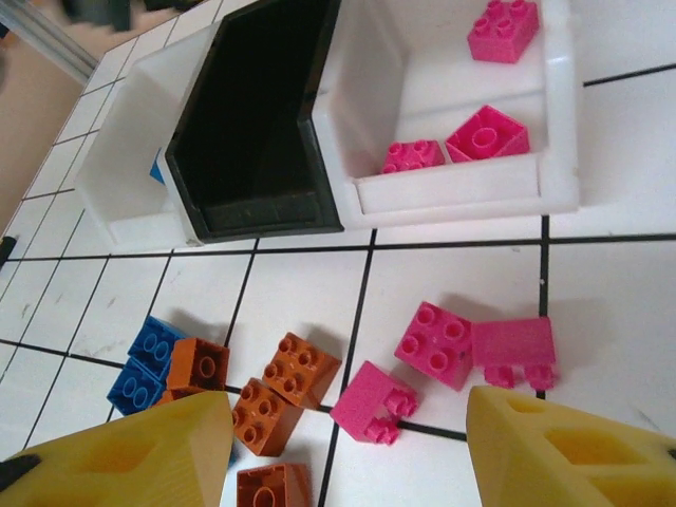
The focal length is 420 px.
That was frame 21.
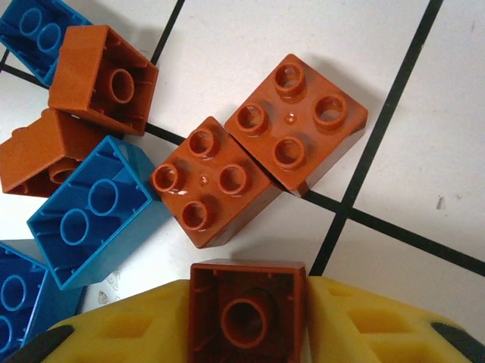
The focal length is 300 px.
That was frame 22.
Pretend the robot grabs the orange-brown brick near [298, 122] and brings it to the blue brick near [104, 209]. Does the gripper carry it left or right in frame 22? left
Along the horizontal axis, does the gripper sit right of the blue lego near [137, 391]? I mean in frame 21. yes
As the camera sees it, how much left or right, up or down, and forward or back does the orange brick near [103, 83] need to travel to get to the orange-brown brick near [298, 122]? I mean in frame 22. right 68 millimeters; down 19 millimeters; back 21 millimeters
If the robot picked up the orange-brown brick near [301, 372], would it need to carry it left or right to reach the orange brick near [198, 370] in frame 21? left
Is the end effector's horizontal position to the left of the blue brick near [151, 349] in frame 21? no
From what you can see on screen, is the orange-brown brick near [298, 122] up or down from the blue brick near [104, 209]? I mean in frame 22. up
